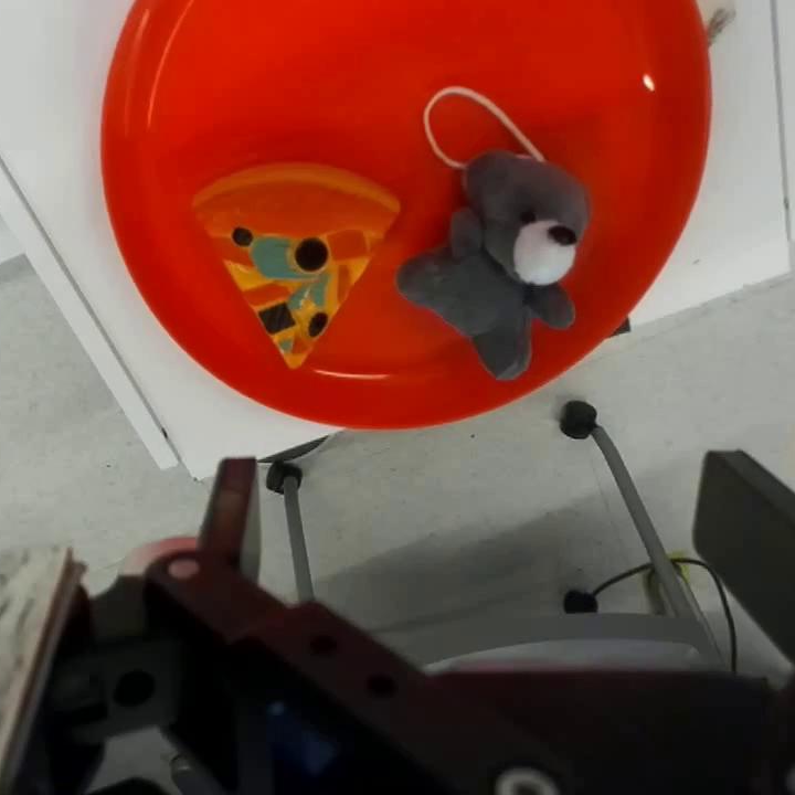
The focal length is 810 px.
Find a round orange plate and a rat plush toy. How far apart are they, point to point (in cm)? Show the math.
Round orange plate: pixel (315, 88), depth: about 24.9 cm
Rat plush toy: pixel (479, 294), depth: about 25.4 cm
Offset in the image plane: about 8.1 cm
Depth offset = 25.4 - 24.9 = 0.5 cm
Straight-line distance = sqrt(offset in the image plane^2 + depth offset^2) = sqrt(8.1^2 + 0.5^2) = 8.1 cm
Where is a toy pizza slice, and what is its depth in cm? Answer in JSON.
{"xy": [294, 260], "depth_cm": 25.8}
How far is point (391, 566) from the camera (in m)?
1.444
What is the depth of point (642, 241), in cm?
26.5
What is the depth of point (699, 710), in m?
0.089
